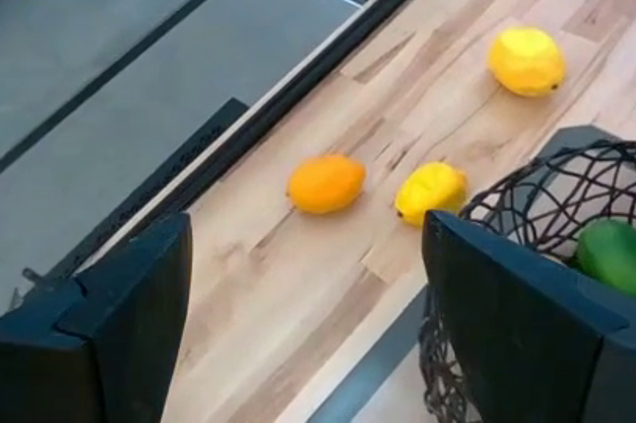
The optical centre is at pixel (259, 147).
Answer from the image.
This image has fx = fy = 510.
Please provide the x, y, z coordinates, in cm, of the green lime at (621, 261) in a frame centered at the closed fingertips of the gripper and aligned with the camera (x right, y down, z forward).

(26.3, 6.7, 26.9)

